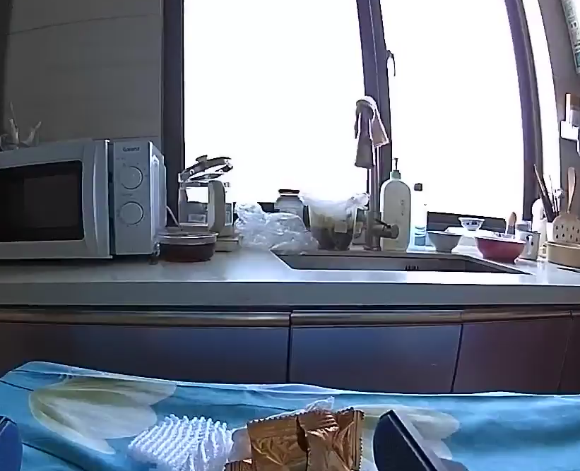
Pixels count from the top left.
<question>Quick one: depth of the surface at column 130, row 299?</question>
<answer>0.667 m</answer>
<question>Quick one: depth of the surface at column 97, row 44?</question>
<answer>1.150 m</answer>
<question>Quick one: depth of the surface at column 387, row 32?</question>
<answer>1.445 m</answer>
<question>Quick one: depth of the surface at column 116, row 109?</question>
<answer>1.179 m</answer>
<question>Quick one: depth of the surface at column 110, row 82?</question>
<answer>1.169 m</answer>
<question>Quick one: depth of the surface at column 151, row 132?</question>
<answer>1.209 m</answer>
<question>Estimate the distance between the camera and the surface at column 207, row 223.</question>
<answer>1.132 m</answer>
<question>Judging from the image, how far is the surface at column 116, row 109 from the surface at column 110, row 82?</question>
<answer>0.090 m</answer>
